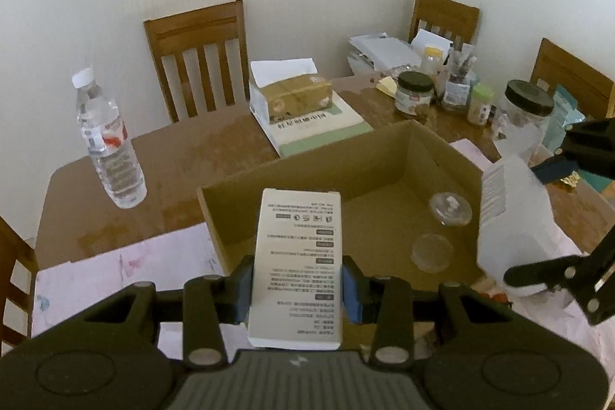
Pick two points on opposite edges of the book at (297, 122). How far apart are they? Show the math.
Real size ≈ 17.0 cm
Endpoints: (264, 133), (351, 107)
Size in pixels = √((351 - 264)² + (133 - 107)²) = 91 px
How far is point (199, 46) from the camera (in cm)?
109.3
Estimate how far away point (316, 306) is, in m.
0.126
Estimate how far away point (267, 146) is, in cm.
55.2
